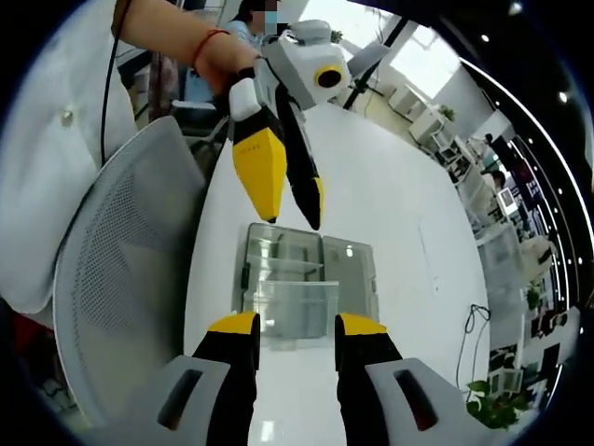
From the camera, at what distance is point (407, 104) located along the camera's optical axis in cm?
344.6

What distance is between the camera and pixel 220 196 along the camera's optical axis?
331 mm

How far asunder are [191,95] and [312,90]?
884mm

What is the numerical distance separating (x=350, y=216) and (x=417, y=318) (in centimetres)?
30.0

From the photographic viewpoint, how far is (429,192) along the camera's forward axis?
66.9 centimetres

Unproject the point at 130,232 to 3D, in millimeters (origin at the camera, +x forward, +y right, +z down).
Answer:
(179, -207, 11)

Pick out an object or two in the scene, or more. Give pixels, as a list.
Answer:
- clear panel (293, 308)
- box (307, 261)
- mesh chair (121, 280)

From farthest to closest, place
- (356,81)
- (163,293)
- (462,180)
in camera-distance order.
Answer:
1. (462,180)
2. (356,81)
3. (163,293)

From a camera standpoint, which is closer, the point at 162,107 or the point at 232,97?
the point at 232,97

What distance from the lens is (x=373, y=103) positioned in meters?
3.283

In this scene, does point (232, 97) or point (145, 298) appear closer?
point (232, 97)

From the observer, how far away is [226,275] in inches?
10.80

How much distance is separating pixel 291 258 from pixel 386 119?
3.730 metres

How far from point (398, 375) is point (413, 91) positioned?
501.5cm

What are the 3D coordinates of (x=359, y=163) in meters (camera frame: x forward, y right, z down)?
(0.538, 0.182, -0.174)

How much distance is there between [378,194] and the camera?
1.649 ft

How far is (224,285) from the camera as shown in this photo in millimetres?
267

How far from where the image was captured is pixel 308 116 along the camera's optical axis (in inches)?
22.38
